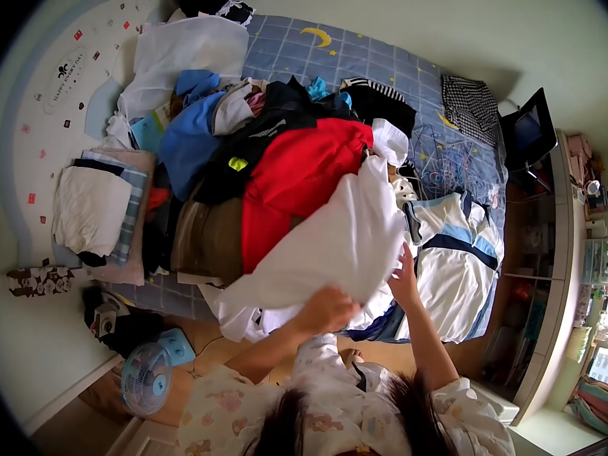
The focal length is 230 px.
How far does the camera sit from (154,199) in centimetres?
79.9

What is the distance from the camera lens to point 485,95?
36.07 inches

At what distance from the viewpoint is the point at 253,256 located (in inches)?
22.79

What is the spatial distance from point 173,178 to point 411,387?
2.719ft

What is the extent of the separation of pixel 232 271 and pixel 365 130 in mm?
660

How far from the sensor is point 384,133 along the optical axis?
33.90 inches

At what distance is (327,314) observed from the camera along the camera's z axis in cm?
40.7

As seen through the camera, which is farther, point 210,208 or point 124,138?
point 124,138

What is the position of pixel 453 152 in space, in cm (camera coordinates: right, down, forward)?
(71.2, -36.7, 91.8)

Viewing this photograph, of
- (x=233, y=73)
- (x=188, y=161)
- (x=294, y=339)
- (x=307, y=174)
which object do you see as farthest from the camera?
(x=233, y=73)

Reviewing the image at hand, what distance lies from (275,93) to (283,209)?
0.519 meters

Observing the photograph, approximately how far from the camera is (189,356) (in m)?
1.183

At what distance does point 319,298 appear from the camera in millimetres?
430

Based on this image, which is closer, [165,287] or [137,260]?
[137,260]

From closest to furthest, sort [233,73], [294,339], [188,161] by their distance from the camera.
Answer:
[294,339] → [188,161] → [233,73]

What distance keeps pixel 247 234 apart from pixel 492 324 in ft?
7.867

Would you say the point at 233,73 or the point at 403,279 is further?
the point at 233,73

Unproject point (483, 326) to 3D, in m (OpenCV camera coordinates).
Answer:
(1.002, 0.557, 0.945)

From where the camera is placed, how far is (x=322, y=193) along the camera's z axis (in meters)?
0.607

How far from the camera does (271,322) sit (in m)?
0.713

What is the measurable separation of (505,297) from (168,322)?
271.5 centimetres

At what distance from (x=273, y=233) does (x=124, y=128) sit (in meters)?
0.796

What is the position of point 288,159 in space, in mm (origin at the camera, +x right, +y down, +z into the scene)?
(-41, -174, 579)
